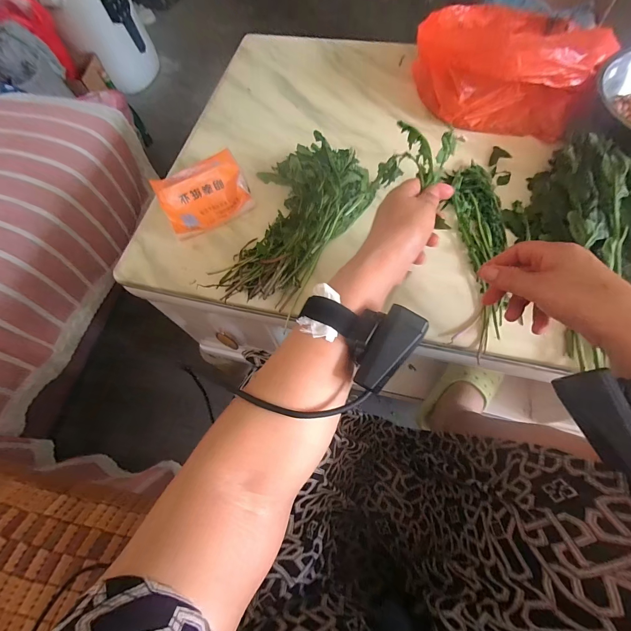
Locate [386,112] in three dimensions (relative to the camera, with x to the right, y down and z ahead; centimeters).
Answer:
(12.5, -35.8, 55.4)

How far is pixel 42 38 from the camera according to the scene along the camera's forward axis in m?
1.18

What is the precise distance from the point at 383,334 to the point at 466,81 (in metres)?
0.51

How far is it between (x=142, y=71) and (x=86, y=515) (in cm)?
193.4

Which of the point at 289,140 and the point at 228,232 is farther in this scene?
the point at 289,140

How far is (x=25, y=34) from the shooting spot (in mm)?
1193

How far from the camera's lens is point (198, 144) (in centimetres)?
54.2

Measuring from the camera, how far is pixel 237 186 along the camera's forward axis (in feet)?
1.51

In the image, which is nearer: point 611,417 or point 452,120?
point 611,417

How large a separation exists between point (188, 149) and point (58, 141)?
43.8 cm

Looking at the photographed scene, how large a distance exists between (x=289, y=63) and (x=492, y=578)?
0.86 meters

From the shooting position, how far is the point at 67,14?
1226 mm

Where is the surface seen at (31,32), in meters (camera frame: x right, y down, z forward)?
(-1.064, -1.060, 1.173)

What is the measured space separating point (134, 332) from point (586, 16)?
174.1 cm

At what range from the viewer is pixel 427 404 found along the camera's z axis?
69.0cm

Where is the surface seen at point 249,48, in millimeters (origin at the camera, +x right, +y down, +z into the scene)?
(-139, -564, 661)

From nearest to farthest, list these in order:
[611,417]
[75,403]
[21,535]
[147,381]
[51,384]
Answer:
[611,417], [21,535], [51,384], [75,403], [147,381]

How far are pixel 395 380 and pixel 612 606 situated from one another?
1.693 feet

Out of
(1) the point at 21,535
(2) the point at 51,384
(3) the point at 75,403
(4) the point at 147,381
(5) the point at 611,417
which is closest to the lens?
(5) the point at 611,417

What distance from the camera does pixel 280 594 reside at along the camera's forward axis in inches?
12.43

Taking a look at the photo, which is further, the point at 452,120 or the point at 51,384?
the point at 51,384

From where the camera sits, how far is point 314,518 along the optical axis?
340 mm

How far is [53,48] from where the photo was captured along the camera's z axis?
1.20 m
